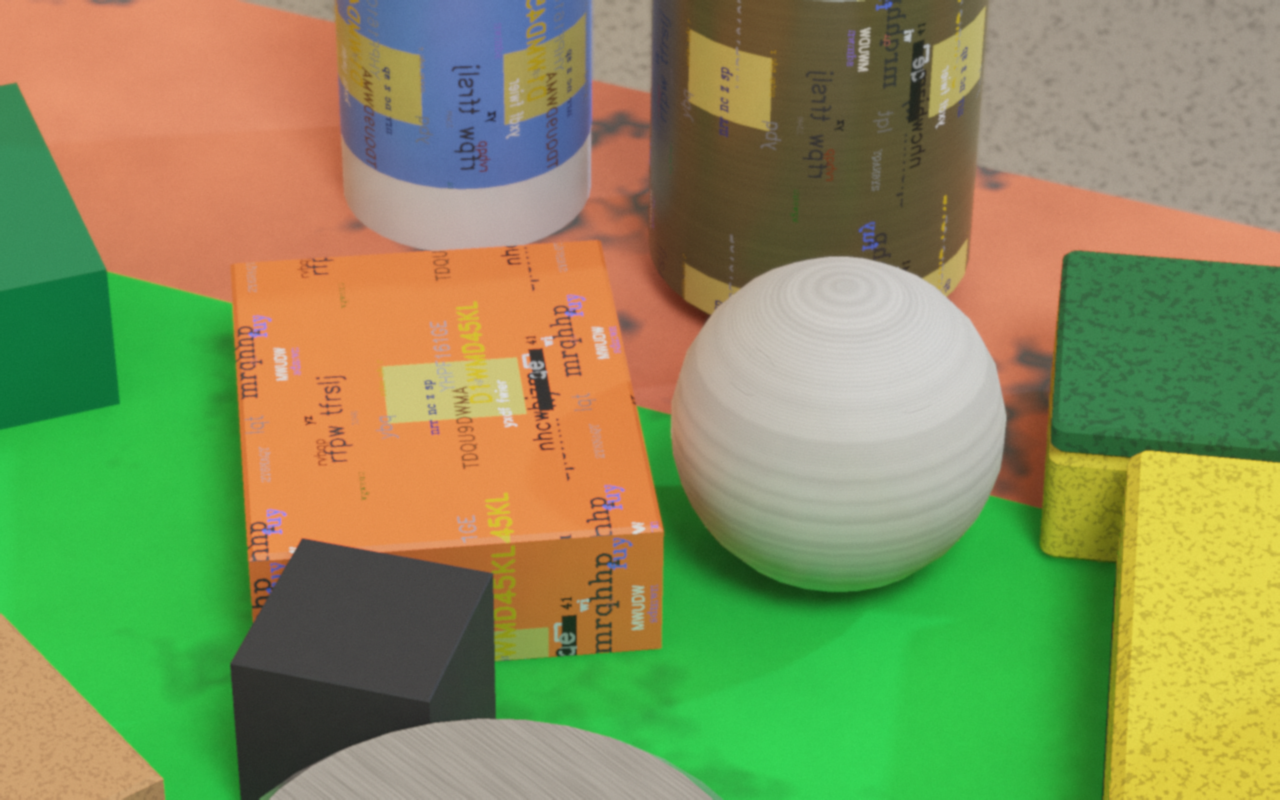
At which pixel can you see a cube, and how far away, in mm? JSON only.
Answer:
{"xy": [358, 657], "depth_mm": 541}

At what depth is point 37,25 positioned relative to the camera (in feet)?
2.496

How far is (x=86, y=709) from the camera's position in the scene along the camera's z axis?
52.7 centimetres

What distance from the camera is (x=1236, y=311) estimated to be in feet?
2.042

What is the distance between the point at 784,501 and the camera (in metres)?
0.573

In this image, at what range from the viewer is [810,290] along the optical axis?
1.902 ft

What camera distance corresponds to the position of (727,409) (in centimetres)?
57.6

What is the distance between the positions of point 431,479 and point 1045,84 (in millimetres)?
1594

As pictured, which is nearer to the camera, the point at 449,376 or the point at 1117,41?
the point at 449,376

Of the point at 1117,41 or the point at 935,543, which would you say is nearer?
the point at 935,543

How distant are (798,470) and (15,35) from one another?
10.33 inches

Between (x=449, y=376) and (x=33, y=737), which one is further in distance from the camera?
(x=449, y=376)

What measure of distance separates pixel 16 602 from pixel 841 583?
141 millimetres

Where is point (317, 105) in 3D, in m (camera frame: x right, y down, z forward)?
(-0.068, -0.062, 0.735)

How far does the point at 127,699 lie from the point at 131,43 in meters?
0.216

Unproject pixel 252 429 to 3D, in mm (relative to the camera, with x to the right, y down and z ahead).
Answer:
(-66, 5, 597)

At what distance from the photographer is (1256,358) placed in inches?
24.05

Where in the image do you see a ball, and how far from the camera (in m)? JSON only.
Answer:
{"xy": [838, 424], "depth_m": 0.568}

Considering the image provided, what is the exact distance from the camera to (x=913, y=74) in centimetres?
63.0
